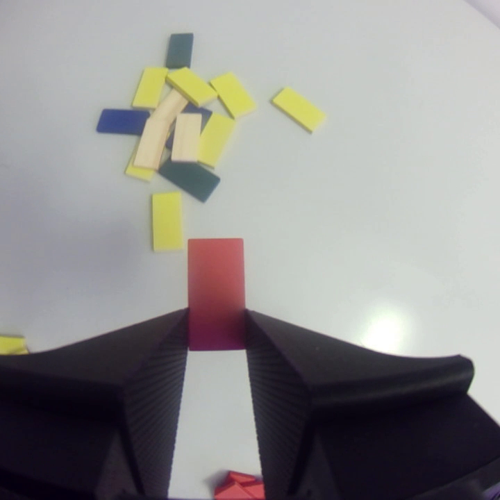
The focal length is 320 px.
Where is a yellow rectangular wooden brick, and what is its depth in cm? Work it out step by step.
Pixel: (167, 200)
Opposite edges: (166, 192), (168, 250)
Span in pixels = √((168 − 166)² + (250 − 192)²) = 58 px
True span ≈ 4.2 cm
Distance = focal length × true span / span in pixels = 320 × 4.2 / 58 = 23.2 cm
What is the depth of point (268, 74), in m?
0.250
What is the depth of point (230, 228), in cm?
22.8
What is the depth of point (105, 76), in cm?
25.3
